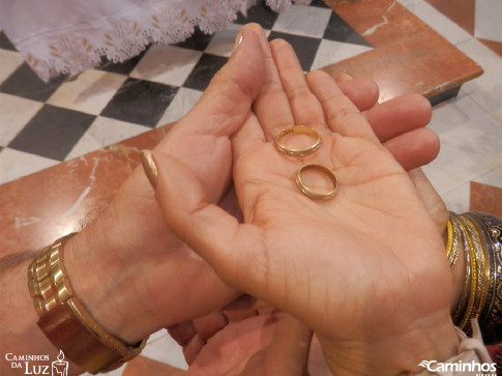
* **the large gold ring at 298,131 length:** 2.2 cm
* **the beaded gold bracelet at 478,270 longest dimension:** 6.2 cm
